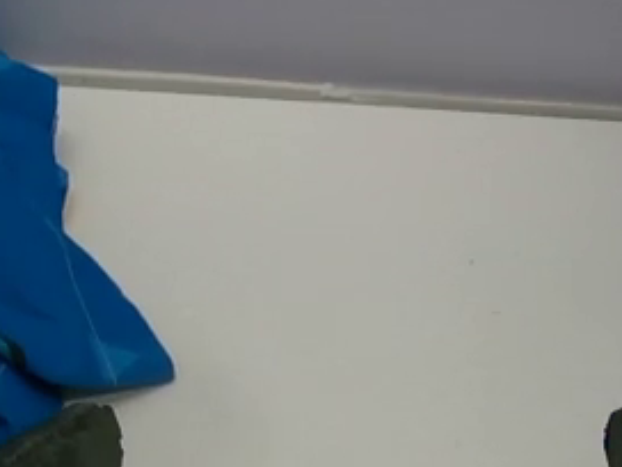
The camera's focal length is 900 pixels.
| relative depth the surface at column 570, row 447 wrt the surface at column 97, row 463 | 40.7 centimeters |
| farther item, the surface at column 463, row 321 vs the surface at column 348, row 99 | the surface at column 348, row 99 |
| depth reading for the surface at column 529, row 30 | 82.2 centimeters |
